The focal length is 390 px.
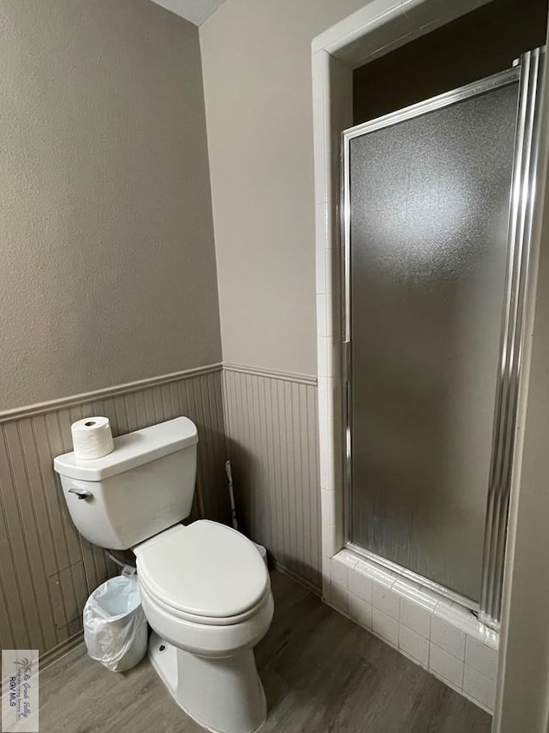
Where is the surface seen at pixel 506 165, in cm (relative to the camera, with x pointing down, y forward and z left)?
(-51, 100, -59)

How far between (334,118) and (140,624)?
185 cm

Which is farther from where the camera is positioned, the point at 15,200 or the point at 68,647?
the point at 68,647

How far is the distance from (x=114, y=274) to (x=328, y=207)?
0.81 m

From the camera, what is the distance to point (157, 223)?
1549mm

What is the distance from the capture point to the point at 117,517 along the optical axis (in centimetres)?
134

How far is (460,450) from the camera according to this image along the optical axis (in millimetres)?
1206

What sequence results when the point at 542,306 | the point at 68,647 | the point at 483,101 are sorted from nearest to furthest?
the point at 542,306, the point at 483,101, the point at 68,647

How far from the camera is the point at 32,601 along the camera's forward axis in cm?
135

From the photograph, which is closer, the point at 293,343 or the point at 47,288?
the point at 47,288

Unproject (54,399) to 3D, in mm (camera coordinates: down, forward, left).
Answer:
(113, 1345, 751)

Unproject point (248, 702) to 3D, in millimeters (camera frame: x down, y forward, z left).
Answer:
(1013, 1187, 78)

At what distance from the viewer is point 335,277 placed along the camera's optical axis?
1351mm

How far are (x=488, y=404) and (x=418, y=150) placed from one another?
0.76m

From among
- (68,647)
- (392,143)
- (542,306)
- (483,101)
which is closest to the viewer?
(542,306)

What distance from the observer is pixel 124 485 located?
1.34 m

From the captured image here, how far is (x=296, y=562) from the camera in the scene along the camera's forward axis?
1.74 m

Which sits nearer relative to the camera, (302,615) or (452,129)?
(452,129)

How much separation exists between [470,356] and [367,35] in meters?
0.97

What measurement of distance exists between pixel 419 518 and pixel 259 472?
733 mm

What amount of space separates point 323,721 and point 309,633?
310mm

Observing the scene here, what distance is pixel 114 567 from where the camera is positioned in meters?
1.57

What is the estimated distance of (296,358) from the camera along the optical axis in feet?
5.05
